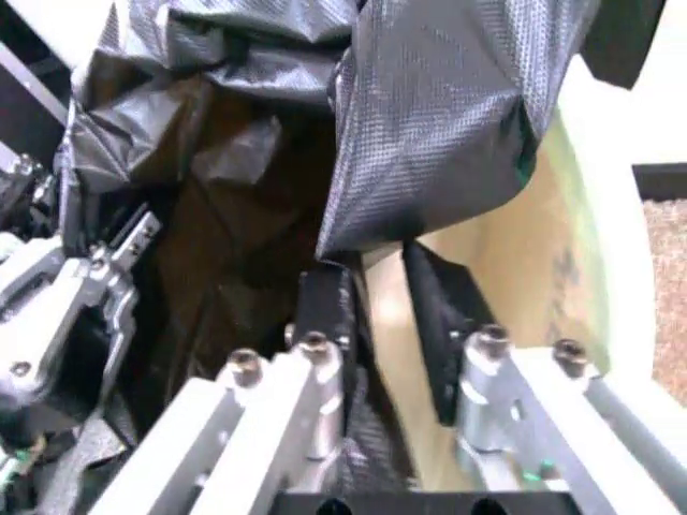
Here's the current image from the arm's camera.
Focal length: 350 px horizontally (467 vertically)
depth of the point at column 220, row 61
13.8 cm
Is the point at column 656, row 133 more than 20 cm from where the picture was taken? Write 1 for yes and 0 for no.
1
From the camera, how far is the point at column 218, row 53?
13.6 cm
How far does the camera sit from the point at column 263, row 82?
13.2 cm
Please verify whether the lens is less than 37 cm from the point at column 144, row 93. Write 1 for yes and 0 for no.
1
